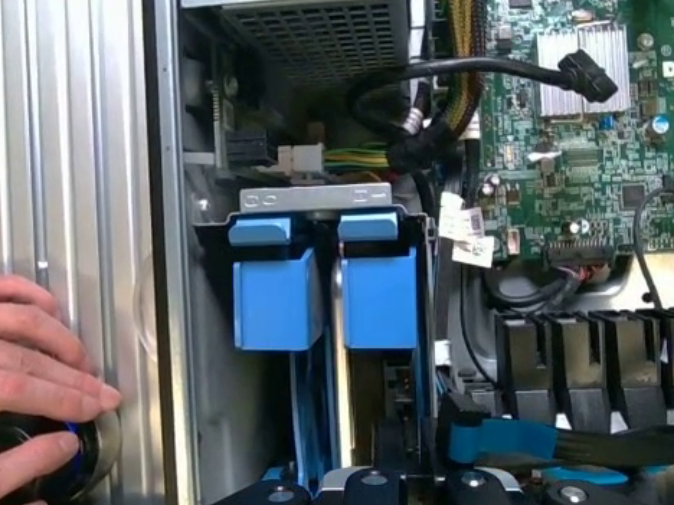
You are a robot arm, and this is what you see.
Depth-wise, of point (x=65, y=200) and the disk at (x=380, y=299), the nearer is the disk at (x=380, y=299).
